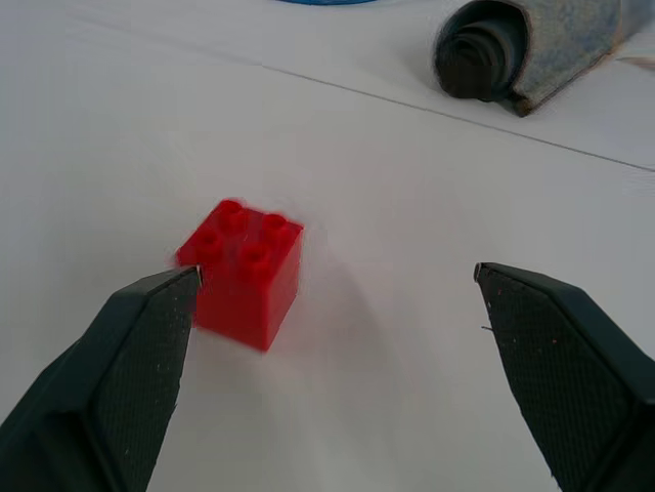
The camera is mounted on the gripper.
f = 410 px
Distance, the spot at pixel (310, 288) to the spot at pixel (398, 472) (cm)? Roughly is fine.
About 7 centimetres.

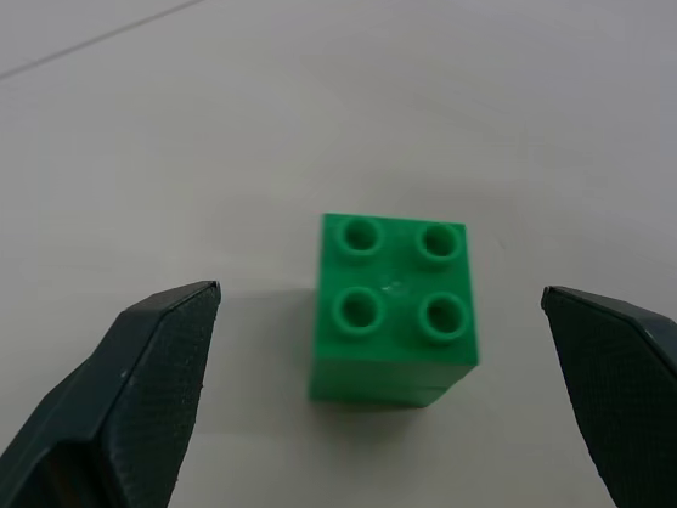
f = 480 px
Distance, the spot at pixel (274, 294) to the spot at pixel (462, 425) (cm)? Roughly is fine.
About 6 centimetres.

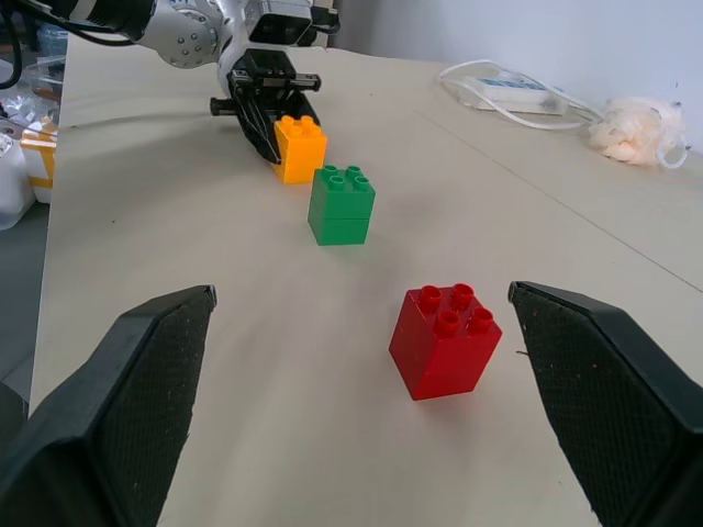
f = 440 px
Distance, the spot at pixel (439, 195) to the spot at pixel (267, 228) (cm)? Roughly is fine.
About 15 centimetres.

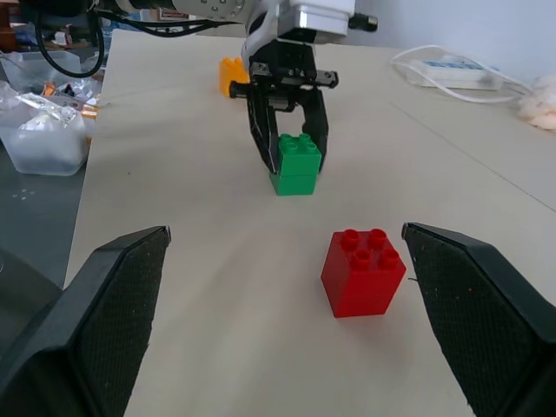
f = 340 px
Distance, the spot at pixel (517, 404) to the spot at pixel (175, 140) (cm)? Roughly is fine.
About 32 centimetres.

